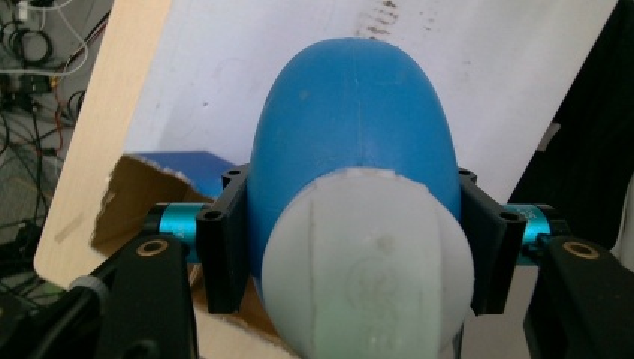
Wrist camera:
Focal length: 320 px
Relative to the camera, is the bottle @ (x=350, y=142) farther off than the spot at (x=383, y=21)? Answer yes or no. no
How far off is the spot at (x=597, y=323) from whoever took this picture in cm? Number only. 5.2
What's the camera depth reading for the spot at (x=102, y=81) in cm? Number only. 46.5
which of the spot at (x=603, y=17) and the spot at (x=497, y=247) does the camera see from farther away spot at (x=603, y=17)
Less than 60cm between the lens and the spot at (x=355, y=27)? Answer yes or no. yes
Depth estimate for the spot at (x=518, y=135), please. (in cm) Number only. 39.6
